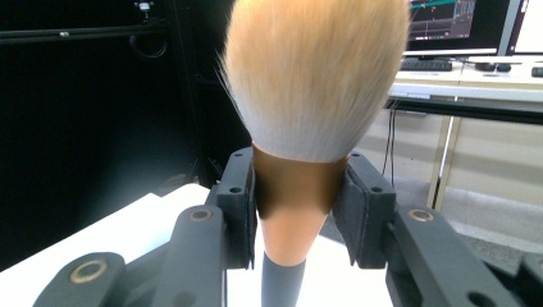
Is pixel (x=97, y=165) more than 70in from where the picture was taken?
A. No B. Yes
A. No
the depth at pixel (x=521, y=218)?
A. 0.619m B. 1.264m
B. 1.264m
